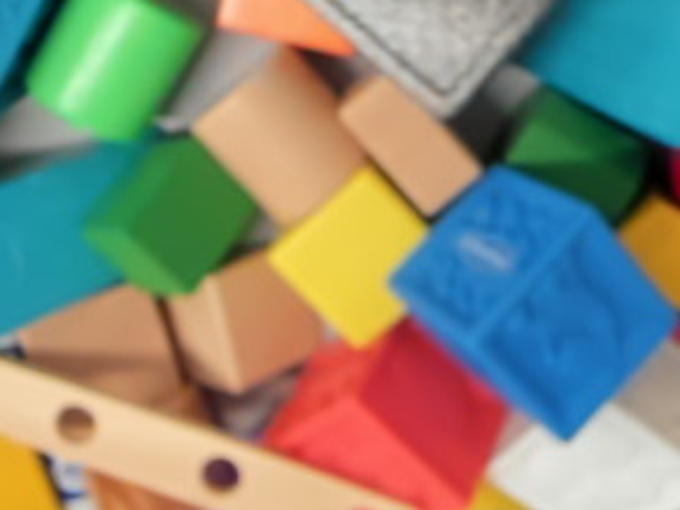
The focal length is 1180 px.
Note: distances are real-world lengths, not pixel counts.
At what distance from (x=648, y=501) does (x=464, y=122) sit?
0.139m

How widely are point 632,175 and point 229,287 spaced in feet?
0.459

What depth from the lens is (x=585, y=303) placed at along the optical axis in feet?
1.110

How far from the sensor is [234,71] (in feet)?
1.317

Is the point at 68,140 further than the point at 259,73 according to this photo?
Yes

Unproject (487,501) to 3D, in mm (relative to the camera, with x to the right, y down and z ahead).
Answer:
(51, 86, 409)

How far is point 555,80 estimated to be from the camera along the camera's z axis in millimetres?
368

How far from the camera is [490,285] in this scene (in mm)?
337

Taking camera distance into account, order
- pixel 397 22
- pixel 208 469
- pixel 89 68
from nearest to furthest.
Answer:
pixel 397 22
pixel 89 68
pixel 208 469

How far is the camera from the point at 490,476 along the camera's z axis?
39.3 cm

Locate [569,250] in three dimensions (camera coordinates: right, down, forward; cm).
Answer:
(6.5, -0.1, 32.9)

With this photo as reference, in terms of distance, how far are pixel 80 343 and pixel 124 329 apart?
0.015 m

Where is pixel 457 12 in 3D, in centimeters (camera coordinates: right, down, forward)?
(3.3, -6.8, 32.8)

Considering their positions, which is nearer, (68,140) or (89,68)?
(89,68)

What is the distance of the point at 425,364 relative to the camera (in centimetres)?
39.2

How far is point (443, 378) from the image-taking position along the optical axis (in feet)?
1.293

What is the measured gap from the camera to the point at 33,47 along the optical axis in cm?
37.8

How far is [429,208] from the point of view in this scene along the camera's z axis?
37.0 cm

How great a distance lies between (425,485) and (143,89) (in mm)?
153

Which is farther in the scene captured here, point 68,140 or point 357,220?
point 68,140

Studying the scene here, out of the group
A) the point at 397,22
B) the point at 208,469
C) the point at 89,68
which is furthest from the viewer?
the point at 208,469

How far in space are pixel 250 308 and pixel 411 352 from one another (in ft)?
0.197

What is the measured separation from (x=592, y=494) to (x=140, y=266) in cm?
16.5
